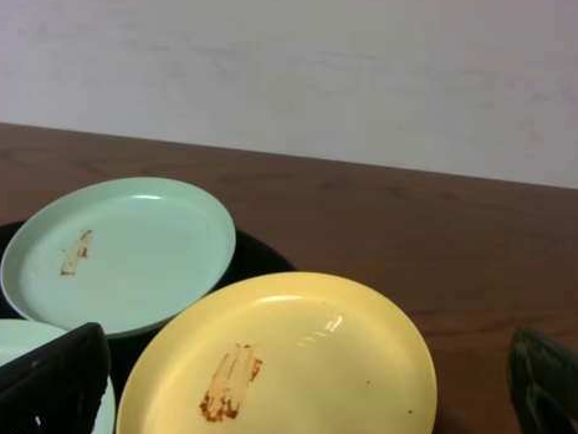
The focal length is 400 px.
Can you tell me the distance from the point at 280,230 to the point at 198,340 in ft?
0.685

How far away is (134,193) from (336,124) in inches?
12.04

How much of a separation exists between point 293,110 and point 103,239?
32.4cm

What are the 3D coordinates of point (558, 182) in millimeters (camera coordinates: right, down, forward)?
(422, -55, 613)

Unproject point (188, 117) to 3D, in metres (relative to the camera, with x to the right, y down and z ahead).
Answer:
(-0.153, -0.151, 0.616)

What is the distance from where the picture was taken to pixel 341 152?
2.050ft

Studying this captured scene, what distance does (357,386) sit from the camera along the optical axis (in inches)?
10.75

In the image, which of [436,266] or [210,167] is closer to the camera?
[436,266]

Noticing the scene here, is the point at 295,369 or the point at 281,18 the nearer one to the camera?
the point at 295,369

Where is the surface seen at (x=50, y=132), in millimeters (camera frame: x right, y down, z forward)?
(-394, -140, 674)

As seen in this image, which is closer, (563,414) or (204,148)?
(563,414)

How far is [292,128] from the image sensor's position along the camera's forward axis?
613 mm

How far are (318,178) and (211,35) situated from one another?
0.820 feet

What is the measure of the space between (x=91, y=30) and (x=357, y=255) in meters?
0.475

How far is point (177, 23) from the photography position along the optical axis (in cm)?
54.8

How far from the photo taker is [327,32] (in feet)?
1.770

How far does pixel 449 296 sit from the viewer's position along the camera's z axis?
39.0 cm

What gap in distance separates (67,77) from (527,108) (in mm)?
670

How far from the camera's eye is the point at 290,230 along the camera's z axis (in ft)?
1.590

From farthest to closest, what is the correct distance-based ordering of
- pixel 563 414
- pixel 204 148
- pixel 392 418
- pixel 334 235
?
1. pixel 204 148
2. pixel 334 235
3. pixel 392 418
4. pixel 563 414

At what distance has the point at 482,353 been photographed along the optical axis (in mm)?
327

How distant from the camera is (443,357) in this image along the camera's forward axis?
1.056 feet

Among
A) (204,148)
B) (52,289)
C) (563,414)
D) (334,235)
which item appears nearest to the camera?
(563,414)
